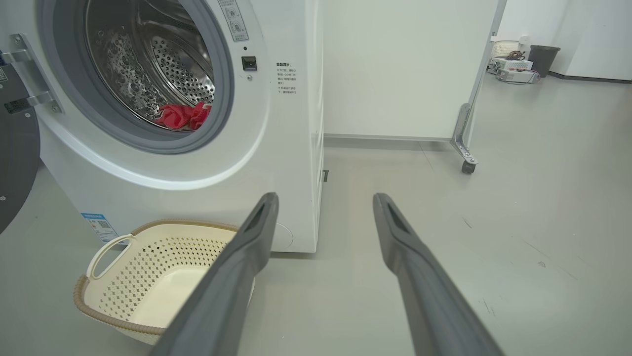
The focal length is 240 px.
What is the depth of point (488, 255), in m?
0.598
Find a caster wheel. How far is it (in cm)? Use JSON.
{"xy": [468, 167], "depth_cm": 88.7}
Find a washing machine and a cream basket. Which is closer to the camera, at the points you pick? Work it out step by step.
Washing machine: at (172, 84), depth: about 68.0 cm
Cream basket: at (132, 297), depth: about 46.7 cm
Compare the depths: 46.7 < 68.0
Closer: cream basket
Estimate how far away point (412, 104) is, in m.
0.914
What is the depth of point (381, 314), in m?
0.477
